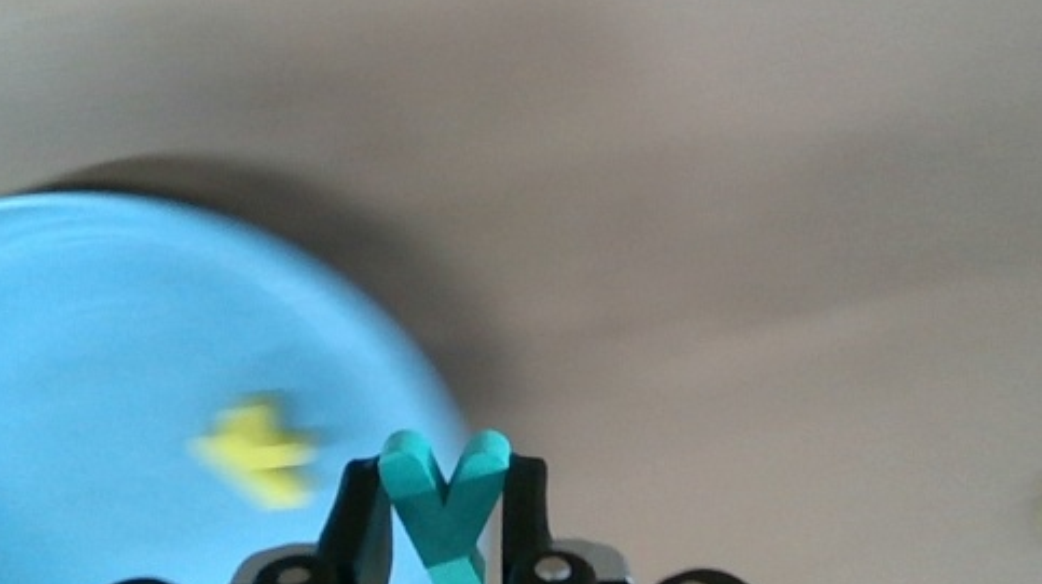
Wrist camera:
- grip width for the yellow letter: 3.6 cm.
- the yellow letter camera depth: 24.1 cm.
